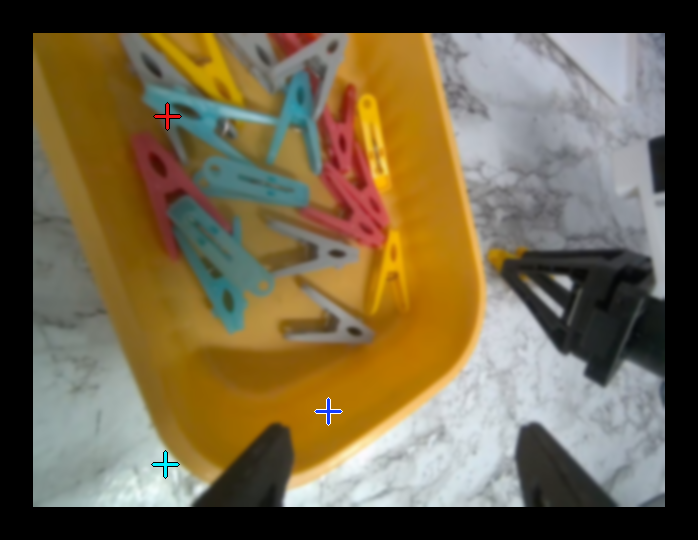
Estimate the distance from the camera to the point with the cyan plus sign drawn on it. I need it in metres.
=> 0.171 meters, roughly.
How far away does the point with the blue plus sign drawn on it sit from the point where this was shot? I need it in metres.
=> Somewhere near 0.167 meters.
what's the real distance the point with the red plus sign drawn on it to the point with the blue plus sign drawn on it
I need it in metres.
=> That's roughly 0.149 meters.
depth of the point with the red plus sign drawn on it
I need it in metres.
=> Depth: 0.151 meters.
